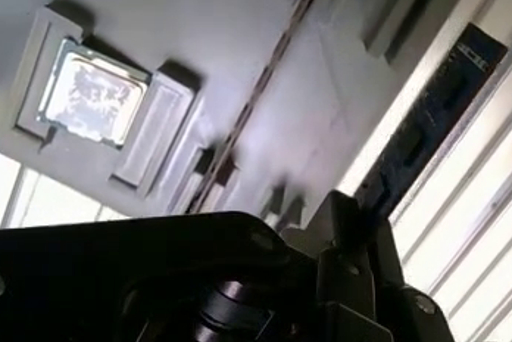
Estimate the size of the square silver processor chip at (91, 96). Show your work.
Real size: about 3.5 cm
Edge pixels: (75, 135), (108, 57)
Size in pixels = sqrt((108 - 75)^2 + (135 - 57)^2) = 85 px
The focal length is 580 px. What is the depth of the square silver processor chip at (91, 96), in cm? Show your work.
Distance = focal length * real size / size in pixels = 580 * 3.5 / 85 = 23.9 cm
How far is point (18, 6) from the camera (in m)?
0.227
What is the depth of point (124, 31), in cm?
23.1
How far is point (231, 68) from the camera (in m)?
0.237
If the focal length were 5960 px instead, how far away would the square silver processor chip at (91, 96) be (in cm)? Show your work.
Distance = focal length * real size / size in pixels = 5960 * 3.5 / 85 = 245.4 cm
